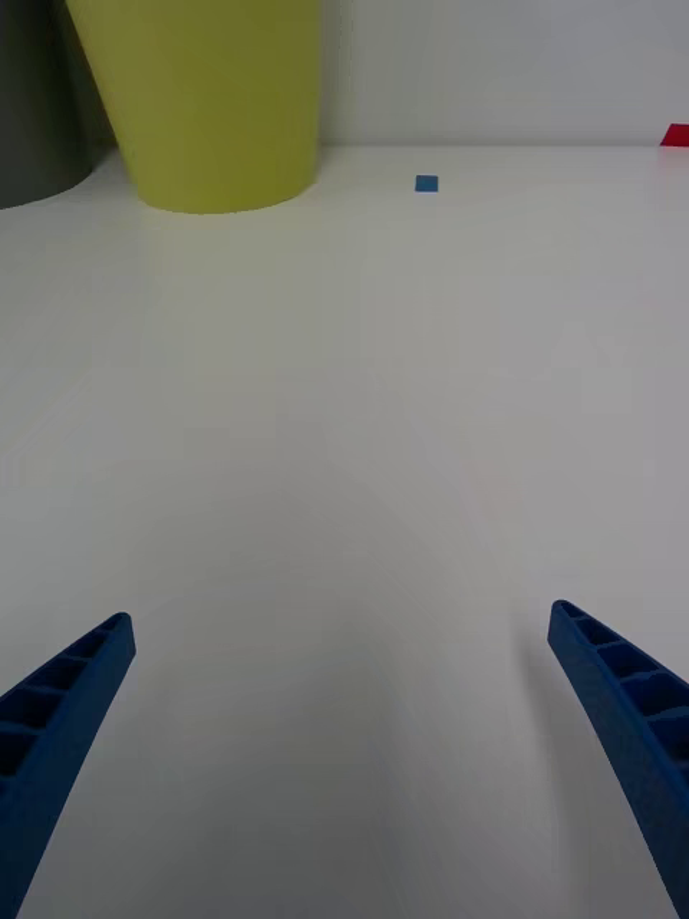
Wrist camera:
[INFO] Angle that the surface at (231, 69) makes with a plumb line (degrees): 11°
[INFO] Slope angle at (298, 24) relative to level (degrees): 83°
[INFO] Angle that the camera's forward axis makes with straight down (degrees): 46°
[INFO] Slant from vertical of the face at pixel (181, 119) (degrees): 5°
